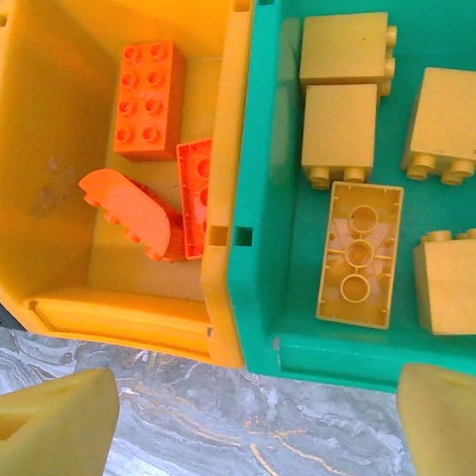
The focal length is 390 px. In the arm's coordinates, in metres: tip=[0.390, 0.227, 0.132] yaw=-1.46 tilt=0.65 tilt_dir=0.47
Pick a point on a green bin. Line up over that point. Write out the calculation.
Green bin: at (267, 149)
Going straight down, the gripper lands at: (299, 351)
Gap right in the image ~ -0.003 m
Gap up in the image ~ 0.073 m
Image right, in the arm's axes = (cos(yaw), sin(yaw)) = (cos(-1.46), sin(-1.46)) = (0.111, -0.994)
Image up, in the arm's axes = (-sin(yaw), cos(yaw)) = (0.994, 0.111)
Move = gap right * image right + gap up * image up = -0.003 * (0.111, -0.994) + 0.073 * (0.994, 0.111) = (0.072, 0.011) m
Target = tip + move = (0.390, 0.227) + (0.072, 0.011) = (0.462, 0.238) m
Distance to move = sqrt(0.072**2 + 0.011**2) = 0.073 m
Lined up already (within 0.02 m)? 0.073 >= 0.02, so no
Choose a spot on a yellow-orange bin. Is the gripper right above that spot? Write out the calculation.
Yellow-orange bin: at (44, 109)
Going straight down, the gripper lands at: (299, 351)
Gap right in the image ~ -0.120 m
Gap up in the image ~ 0.117 m
Image right, in the arm's axes = (cos(yaw), sin(yaw)) = (cos(-1.46), sin(-1.46)) = (0.111, -0.994)
Image up, in the arm's axes = (-sin(yaw), cos(yaw)) = (0.994, 0.111)
Move = gap right * image right + gap up * image up = -0.120 * (0.111, -0.994) + 0.117 * (0.994, 0.111) = (0.103, 0.132) m
Target = tip + move = (0.390, 0.227) + (0.103, 0.132) = (0.493, 0.359) m
Distance to move = sqrt(0.103**2 + 0.132**2) = 0.167 m
Lined up (within 0.02 m)? 0.167 >= 0.02, so no
